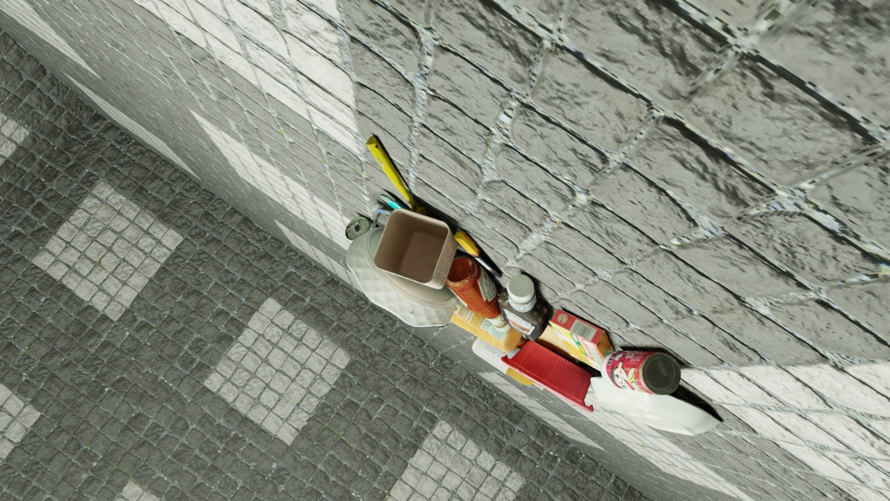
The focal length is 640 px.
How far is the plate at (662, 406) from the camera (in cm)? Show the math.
Endpoints: (591, 388), (719, 422)
True span ~ 20.9 cm
Span in pixels = sqrt((719 - 591)**2 + (422 - 388)**2) = 132 px
Depth = focal length * true span / span in pixels = 640 * 20.9 / 132 = 101.3 cm
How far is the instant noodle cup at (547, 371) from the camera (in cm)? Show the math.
Endpoints: (501, 357), (593, 409)
True span ~ 19.6 cm
Span in pixels = sqrt((593 - 501)**2 + (409 - 357)**2) = 106 px
Depth = focal length * true span / span in pixels = 640 * 19.6 / 106 = 118.3 cm
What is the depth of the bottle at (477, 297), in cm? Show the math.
Endpoints: (451, 263), (509, 327)
True span ~ 14.3 cm
Span in pixels = sqrt((509 - 451)**2 + (327 - 263)**2) = 86 px
Depth = focal length * true span / span in pixels = 640 * 14.3 / 86 = 106.4 cm
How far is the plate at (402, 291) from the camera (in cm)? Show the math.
Endpoints: (353, 240), (444, 325)
True span ~ 20.3 cm
Span in pixels = sqrt((444 - 353)**2 + (325 - 240)**2) = 125 px
Depth = focal length * true span / span in pixels = 640 * 20.3 / 125 = 103.9 cm
